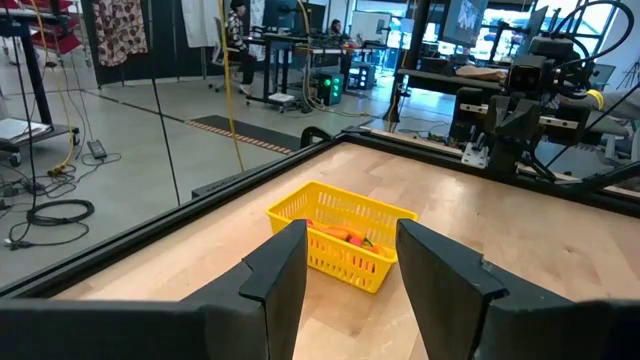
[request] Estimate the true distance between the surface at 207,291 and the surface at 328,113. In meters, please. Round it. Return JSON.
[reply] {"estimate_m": 4.6}
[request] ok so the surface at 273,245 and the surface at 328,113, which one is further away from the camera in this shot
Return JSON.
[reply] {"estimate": "surface at 328,113"}
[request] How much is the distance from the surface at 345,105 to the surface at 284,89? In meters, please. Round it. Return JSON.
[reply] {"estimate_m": 1.0}
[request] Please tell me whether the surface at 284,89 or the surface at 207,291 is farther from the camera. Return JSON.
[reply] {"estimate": "surface at 284,89"}
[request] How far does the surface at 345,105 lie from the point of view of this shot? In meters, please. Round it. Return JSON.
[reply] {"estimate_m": 5.0}
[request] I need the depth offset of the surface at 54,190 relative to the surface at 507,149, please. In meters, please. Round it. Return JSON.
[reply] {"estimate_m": 1.3}
